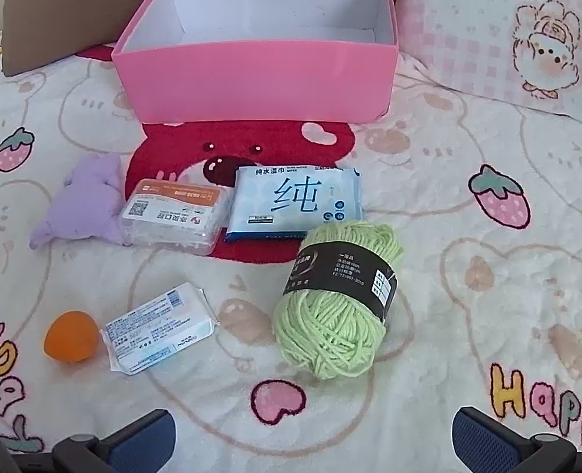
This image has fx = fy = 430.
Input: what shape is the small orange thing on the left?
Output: round, like a ball
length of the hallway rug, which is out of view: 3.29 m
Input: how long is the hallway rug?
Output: the hallway rug is 3.29 m long.
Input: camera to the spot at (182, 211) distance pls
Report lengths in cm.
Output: approximately 37.1 cm
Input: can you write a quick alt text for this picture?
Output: a gripper's view of small household items and an open pink box on a cartoon-print blanket.
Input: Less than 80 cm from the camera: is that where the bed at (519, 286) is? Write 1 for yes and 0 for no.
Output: 1
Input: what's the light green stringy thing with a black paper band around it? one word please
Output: yarn
